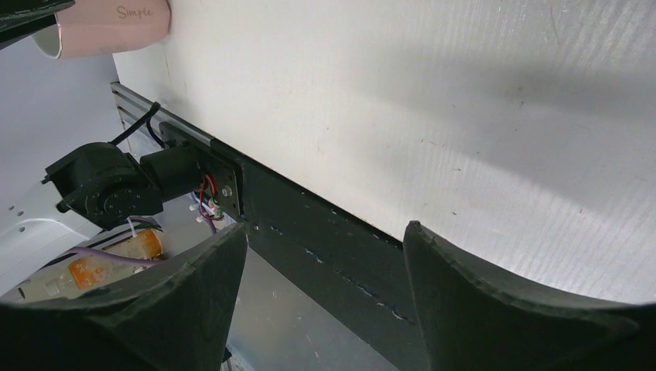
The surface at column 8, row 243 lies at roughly 33.4 centimeters from the camera.
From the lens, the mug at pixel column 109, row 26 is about 31.4 centimeters away.
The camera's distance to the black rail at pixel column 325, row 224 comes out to 30.3 centimeters.
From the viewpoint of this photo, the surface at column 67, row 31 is 29.2 centimeters away.
